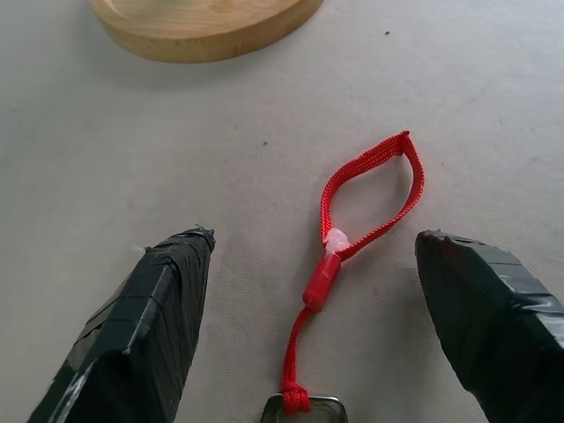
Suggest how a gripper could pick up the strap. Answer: Pinch it gently by the cord's plastic sleeve.
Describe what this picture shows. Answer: Two black-wrapped gripper fingers are on either side of a red looped strap attached to a small metal piece on a pale surface, with the edge of a round wooden object at the top.
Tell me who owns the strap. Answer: The photo can't show who owns it.
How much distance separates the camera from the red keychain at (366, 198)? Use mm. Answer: 118 mm
